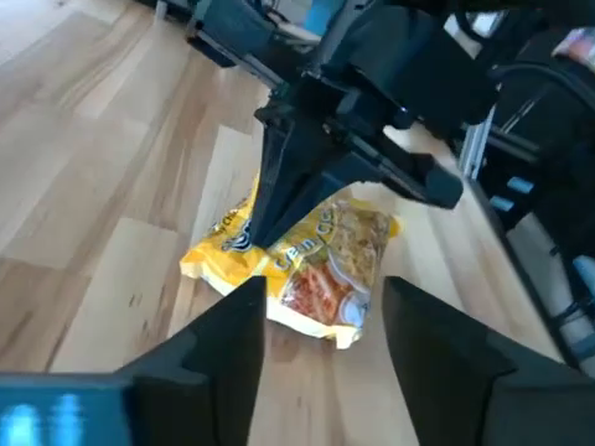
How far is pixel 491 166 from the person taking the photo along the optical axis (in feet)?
2.07

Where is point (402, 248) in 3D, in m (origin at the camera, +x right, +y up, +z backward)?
(0.091, -0.022, -0.350)

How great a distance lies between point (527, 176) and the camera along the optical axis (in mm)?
651

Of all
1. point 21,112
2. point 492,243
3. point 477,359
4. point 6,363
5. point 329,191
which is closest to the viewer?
point 477,359

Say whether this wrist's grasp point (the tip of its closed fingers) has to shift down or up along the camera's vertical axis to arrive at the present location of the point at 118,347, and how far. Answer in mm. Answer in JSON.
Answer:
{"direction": "down", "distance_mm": 40}

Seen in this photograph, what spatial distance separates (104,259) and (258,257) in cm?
8.5

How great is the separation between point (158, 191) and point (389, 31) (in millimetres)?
178

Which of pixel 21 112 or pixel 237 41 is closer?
pixel 237 41

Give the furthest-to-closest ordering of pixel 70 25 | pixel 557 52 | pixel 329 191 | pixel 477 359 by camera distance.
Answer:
pixel 557 52 → pixel 70 25 → pixel 329 191 → pixel 477 359

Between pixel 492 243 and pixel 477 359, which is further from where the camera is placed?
pixel 492 243

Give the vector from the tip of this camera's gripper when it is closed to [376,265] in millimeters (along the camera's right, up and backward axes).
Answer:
(40, -7, -143)

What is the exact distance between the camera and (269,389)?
8.16 inches

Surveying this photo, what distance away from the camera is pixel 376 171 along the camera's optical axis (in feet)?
0.73

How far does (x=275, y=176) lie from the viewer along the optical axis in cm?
21.9

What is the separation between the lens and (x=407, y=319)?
8.8 cm

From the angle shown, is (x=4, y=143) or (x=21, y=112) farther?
(x=21, y=112)

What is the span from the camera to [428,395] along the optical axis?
0.08 m

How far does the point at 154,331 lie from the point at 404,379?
0.15m

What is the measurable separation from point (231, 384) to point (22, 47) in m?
0.37

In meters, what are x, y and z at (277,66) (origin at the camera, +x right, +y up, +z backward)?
(-0.011, 0.082, -0.211)

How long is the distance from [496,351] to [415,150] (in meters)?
0.48

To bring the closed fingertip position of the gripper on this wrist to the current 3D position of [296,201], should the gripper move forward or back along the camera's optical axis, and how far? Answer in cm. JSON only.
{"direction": "forward", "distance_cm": 11.5}

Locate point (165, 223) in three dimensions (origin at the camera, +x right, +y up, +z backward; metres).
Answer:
(-0.085, 0.000, -0.257)

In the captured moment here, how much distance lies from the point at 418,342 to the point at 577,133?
0.73 metres

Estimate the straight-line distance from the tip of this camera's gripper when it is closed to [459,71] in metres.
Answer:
0.12

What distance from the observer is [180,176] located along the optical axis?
29.4 centimetres

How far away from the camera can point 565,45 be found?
2877 mm
